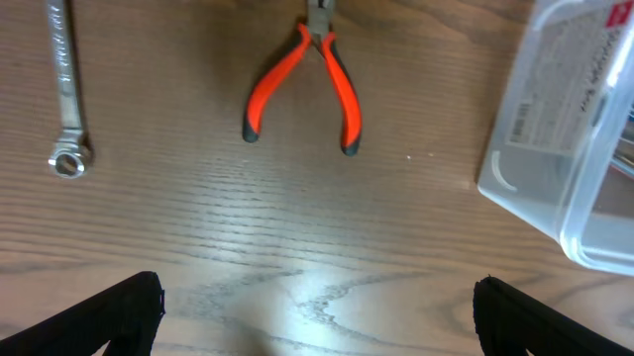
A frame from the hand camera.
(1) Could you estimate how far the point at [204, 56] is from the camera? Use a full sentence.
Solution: The range from the camera to the point at [204, 56] is 20.5 centimeters.
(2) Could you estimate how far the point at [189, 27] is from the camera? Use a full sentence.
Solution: The range from the camera to the point at [189, 27] is 20.0 centimeters.
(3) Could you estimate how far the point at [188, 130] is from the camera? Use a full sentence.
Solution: The range from the camera to the point at [188, 130] is 21.5 centimeters.
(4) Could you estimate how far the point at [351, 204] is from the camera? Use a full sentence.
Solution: The range from the camera to the point at [351, 204] is 24.3 centimeters.
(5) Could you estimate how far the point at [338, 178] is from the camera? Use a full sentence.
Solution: The range from the camera to the point at [338, 178] is 23.7 centimeters.
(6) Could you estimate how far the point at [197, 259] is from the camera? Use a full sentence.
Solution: The range from the camera to the point at [197, 259] is 23.7 centimeters.
